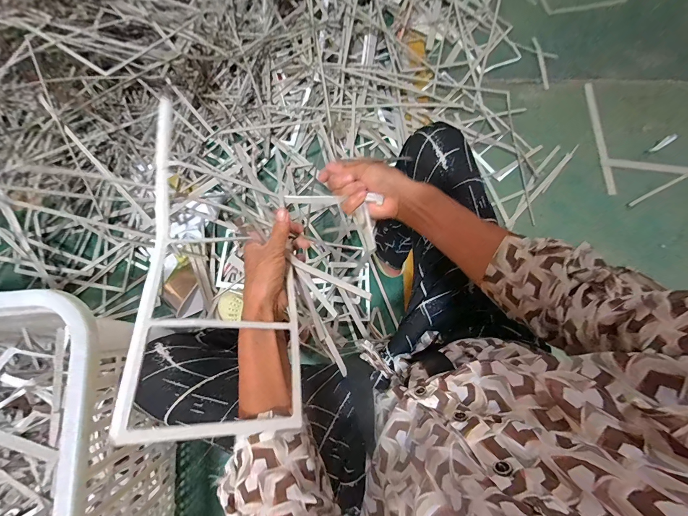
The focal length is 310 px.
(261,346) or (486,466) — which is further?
(261,346)

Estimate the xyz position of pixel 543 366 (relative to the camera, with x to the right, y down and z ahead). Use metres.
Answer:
(0.171, 0.093, 0.264)

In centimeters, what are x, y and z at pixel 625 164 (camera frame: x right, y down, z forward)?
(89.6, -29.7, 97.9)

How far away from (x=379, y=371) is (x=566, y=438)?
246 millimetres

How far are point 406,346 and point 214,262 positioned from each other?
2.064ft

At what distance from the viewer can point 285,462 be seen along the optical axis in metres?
0.28

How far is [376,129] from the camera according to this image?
96.0 cm

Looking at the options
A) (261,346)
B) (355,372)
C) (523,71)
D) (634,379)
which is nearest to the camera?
(634,379)

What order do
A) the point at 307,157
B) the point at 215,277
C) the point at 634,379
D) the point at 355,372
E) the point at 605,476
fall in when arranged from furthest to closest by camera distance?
the point at 307,157, the point at 215,277, the point at 355,372, the point at 634,379, the point at 605,476

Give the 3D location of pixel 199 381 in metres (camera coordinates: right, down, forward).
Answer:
(-0.181, 0.155, 0.385)

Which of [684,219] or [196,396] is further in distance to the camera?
[684,219]

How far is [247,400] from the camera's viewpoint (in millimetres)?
304

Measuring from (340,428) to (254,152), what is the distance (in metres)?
0.79

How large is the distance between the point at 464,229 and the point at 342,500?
38.0cm

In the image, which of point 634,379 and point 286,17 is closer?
point 634,379

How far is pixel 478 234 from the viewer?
363 mm

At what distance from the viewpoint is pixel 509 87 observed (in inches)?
38.77

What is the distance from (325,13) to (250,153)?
51.4cm

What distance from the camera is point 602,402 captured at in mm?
208

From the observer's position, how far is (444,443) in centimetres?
25.9

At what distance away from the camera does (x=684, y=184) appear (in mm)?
966

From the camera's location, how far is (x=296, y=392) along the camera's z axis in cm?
31.1

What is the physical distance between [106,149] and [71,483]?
2.866 feet
